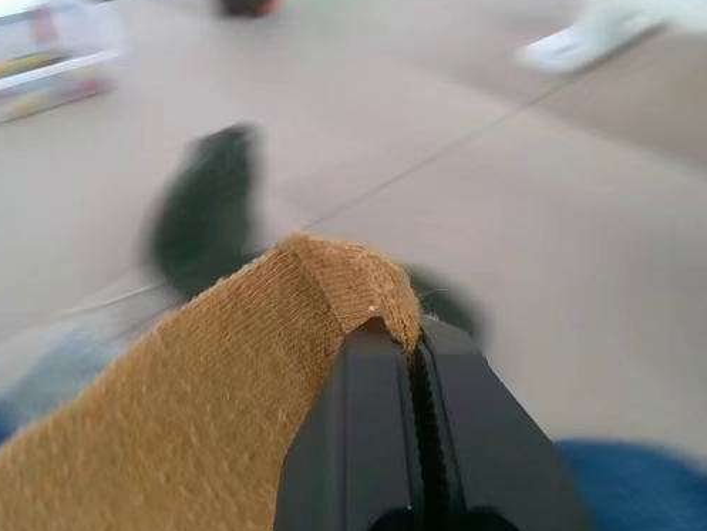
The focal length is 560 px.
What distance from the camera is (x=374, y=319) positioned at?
89 millimetres

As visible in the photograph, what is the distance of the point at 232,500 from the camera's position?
0.309 ft

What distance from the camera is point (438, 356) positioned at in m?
0.076

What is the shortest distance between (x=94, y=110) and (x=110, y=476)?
1.091ft

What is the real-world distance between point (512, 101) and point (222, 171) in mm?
233

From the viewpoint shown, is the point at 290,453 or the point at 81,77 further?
the point at 81,77

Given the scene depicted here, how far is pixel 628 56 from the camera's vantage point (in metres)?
0.440

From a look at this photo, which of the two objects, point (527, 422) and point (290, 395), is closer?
point (527, 422)

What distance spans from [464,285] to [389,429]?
17.4cm

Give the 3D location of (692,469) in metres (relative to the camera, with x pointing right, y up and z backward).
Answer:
(0.092, -0.056, -0.148)

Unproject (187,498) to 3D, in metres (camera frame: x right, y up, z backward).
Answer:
(-0.029, -0.041, -0.096)

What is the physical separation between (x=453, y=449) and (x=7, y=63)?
432 millimetres

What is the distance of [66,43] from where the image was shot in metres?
0.402

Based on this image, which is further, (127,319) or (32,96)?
(32,96)

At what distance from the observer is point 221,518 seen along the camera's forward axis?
9.3 centimetres

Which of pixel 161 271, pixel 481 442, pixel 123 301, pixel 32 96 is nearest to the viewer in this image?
pixel 481 442

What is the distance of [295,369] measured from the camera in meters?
0.102

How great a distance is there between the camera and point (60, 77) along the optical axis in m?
0.376

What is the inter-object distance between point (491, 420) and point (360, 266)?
38 mm

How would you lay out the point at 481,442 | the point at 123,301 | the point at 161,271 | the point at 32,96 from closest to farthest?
the point at 481,442 < the point at 161,271 < the point at 123,301 < the point at 32,96

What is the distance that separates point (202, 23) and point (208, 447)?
0.496 metres

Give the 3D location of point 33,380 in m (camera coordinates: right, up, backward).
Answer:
(-0.104, -0.037, -0.177)

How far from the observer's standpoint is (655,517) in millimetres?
136
